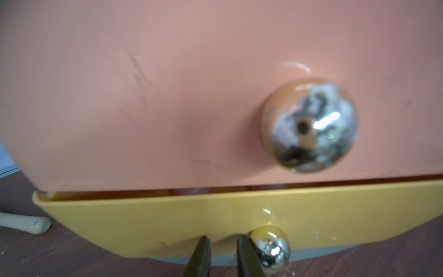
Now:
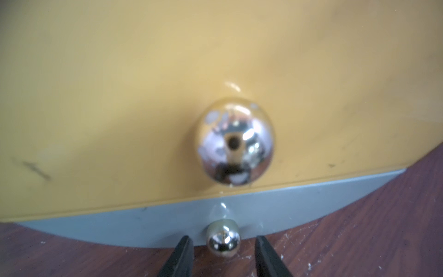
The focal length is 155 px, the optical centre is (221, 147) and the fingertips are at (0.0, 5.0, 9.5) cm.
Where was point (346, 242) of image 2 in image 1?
[345, 266]
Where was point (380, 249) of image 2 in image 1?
[372, 273]
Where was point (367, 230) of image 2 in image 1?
[362, 257]
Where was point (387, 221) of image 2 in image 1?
[380, 250]
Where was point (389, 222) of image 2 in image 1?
[382, 252]
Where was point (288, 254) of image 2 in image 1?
[298, 272]
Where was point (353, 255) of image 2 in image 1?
[349, 276]
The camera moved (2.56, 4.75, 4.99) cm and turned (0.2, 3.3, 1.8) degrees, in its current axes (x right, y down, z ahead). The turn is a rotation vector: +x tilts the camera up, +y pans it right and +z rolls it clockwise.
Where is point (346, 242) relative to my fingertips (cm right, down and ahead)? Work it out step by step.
In image 1: (345, 266)
Lens distortion: small, but non-square pixels can throw off triangulation
Estimated depth ≈ 15.0 cm
Right of the camera ≈ 12.2 cm
Down from the camera ≈ 8.6 cm
Offset = (right, down, depth) − fingertips = (12.2, 8.6, 15.0) − (0.0, 5.0, 9.5) = (12.2, 3.6, 5.5) cm
Between the fingers? no
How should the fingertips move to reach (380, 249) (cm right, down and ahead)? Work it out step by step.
In image 1: (372, 273)
Lens distortion: small
Without the rotation = (372, 273) rotated by (-0.2, -3.3, -1.8) degrees = (359, 263)
Parallax in x = 359 − 380 = -21 px
Pixels from centre = 359 − 221 = 138 px
Depth = (focal length × move right − pixels from centre × move ahead) ÷ parallax = (155 × 2.56 − 138 × 4.99) ÷ (-21) = (396.8 − 688.62) ÷ (-21) = -291.82 ÷ (-21) = 13.9 cm
Right of the camera ≈ 14.4 cm
Down from the camera ≈ 8.5 cm
Offset = (right, down, depth) − fingertips = (14.4, 8.5, 13.9) − (0.0, 5.0, 9.5) = (14.4, 3.5, 4.4) cm
Between the fingers? no
